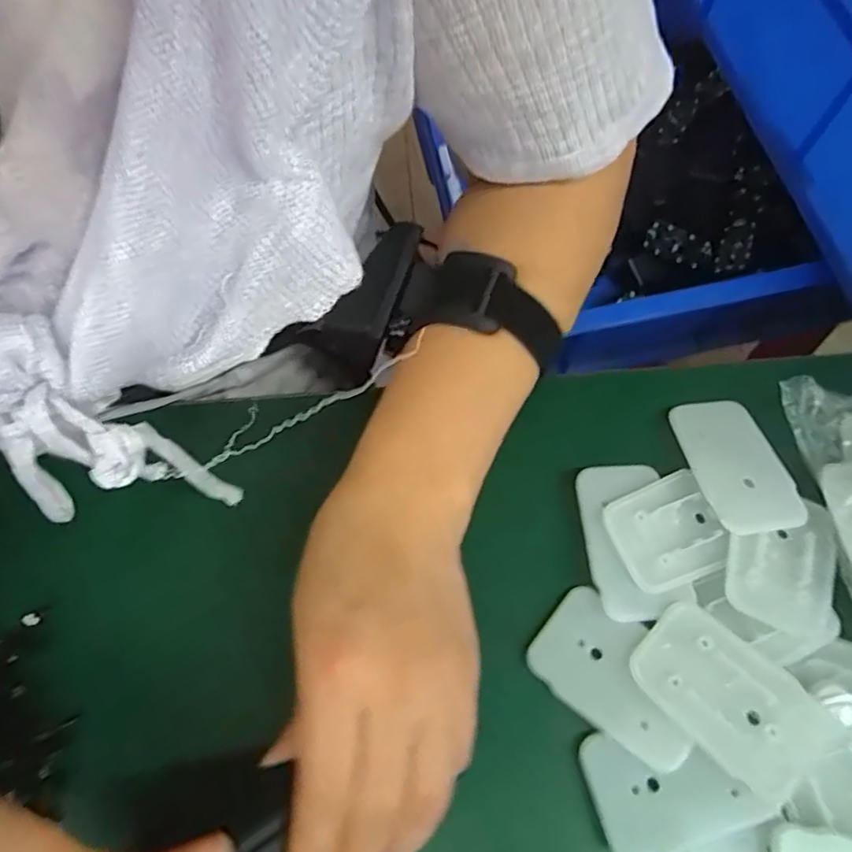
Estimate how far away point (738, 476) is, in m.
0.277
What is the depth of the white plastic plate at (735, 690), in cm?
23.6
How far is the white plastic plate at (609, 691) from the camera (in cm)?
24.7
